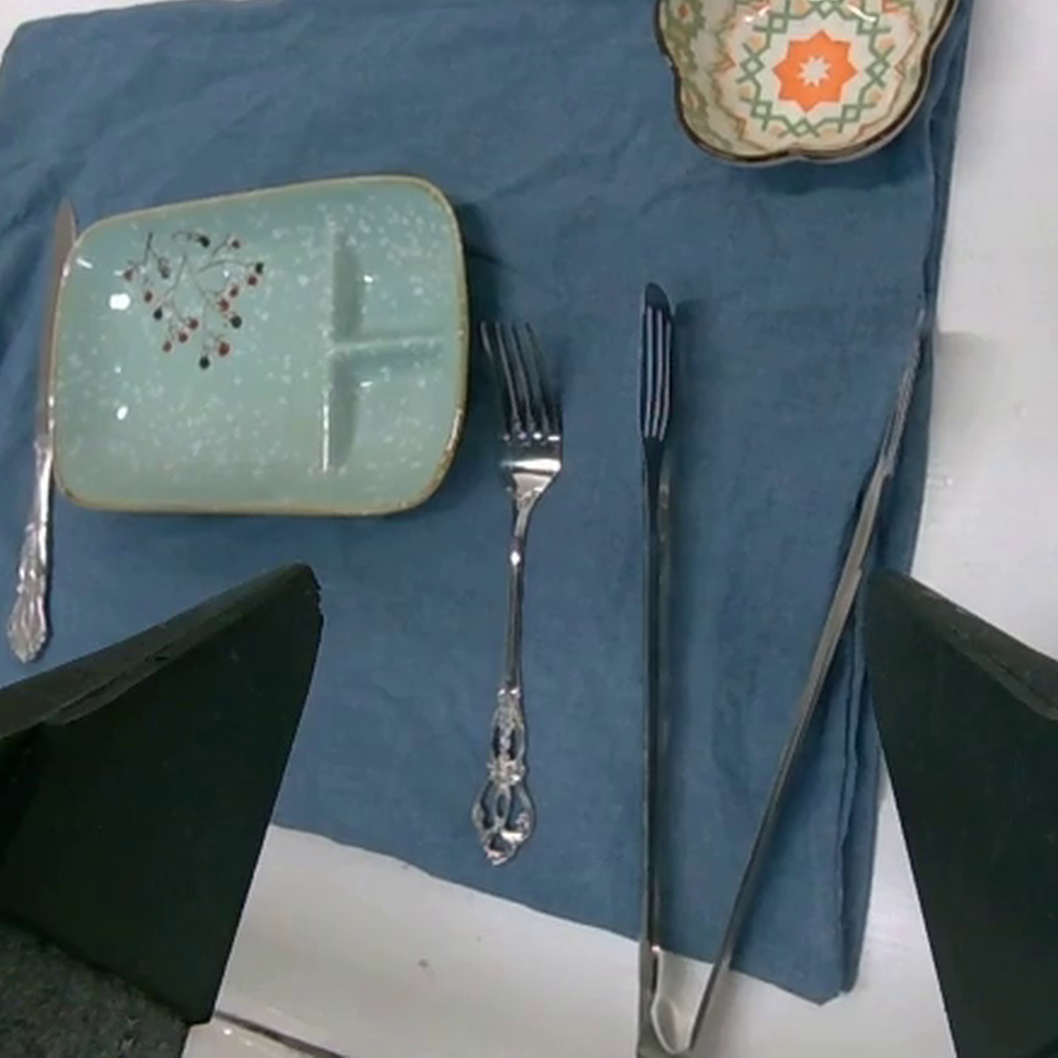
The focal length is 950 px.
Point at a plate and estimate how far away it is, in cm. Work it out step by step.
Position in the image: (259, 346)
Edges: (259, 192), (259, 510)
Span in pixels = 510 - 192 = 318 px
Real span ~ 13.7 cm
Depth = focal length * real span / span in pixels = 950 * 13.7 / 318 = 40.9 cm
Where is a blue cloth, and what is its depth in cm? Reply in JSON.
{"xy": [518, 90], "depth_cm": 38.0}
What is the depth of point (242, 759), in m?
0.122
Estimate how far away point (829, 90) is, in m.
0.333
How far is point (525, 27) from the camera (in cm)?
38.0
